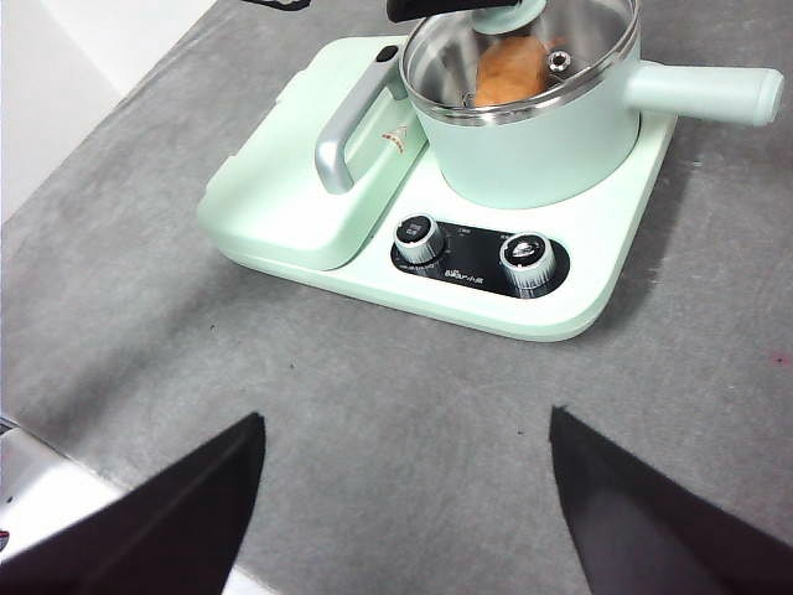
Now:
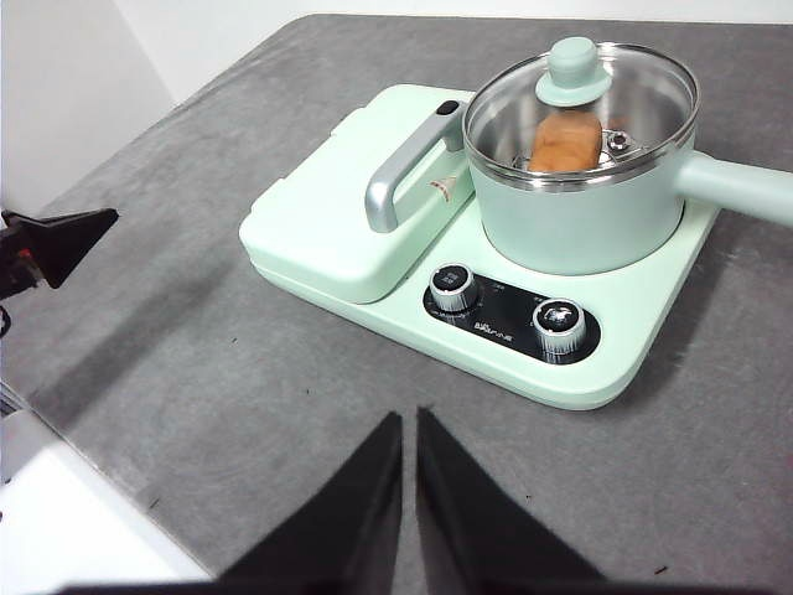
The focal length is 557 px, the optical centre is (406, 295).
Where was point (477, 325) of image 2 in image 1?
[447, 272]
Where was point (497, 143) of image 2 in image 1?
[443, 84]
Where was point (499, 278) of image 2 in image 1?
[463, 222]
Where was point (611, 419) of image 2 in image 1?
[592, 345]
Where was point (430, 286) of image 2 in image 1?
[395, 241]
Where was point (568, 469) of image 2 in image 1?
[556, 400]
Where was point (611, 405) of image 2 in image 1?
[590, 331]
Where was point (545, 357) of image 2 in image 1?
[518, 293]
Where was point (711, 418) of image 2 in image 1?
[691, 328]
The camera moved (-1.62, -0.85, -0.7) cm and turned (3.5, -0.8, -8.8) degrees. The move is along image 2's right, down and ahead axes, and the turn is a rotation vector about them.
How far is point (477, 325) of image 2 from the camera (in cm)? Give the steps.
Match in image 1: (447, 272)
Lens distortion: small
With the camera's turn undone = (447, 272) rotated by (-3.5, 0.8, 8.8) degrees = (455, 313)
Disparity in x = 455 - 477 = -22 px
Pixels from centre = 455 - 406 = 49 px
Depth = (focal length * move right - pixels from centre * move ahead) / disparity = (557 * (-1.62) - 49 * (-0.7)) / (-22) = (-902.34 - (-34.3)) / (-22) = -868.04 / (-22) = 39.5 cm
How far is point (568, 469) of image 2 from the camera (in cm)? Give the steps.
Match in image 1: (556, 400)
Lens distortion: small
With the camera's turn undone = (556, 400) rotated by (-3.5, 0.8, 8.8) degrees = (546, 459)
Disparity in x = 546 - 568 = -22 px
Pixels from centre = 546 - 406 = 140 px
Depth = (focal length * move right - pixels from centre * move ahead) / disparity = (557 * (-1.62) - 140 * (-0.7)) / (-22) = (-902.34 - (-98)) / (-22) = -804.34 / (-22) = 36.6 cm
